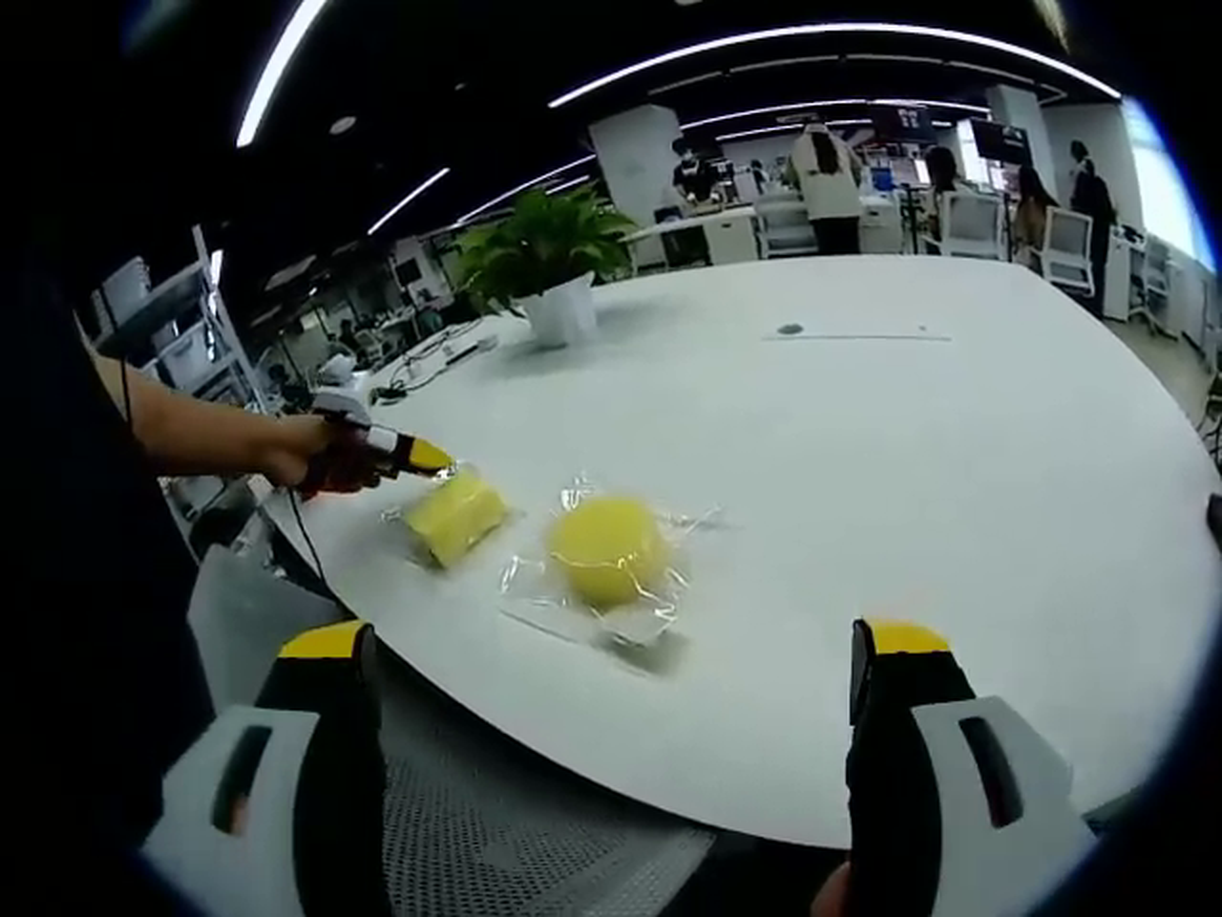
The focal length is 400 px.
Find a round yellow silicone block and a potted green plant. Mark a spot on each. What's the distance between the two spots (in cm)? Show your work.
Round yellow silicone block: at (608, 545), depth ≈ 26.6 cm
Potted green plant: at (531, 266), depth ≈ 69.4 cm
Difference across the image ≈ 44.0 cm
Depth difference = 69.4 - 26.6 = 42.8 cm
Distance = √(difference across the image² + depth difference²) = √(44.0² + 42.8²) = 61.4 cm
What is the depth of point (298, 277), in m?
4.317
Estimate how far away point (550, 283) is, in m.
0.723
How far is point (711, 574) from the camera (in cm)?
26.3
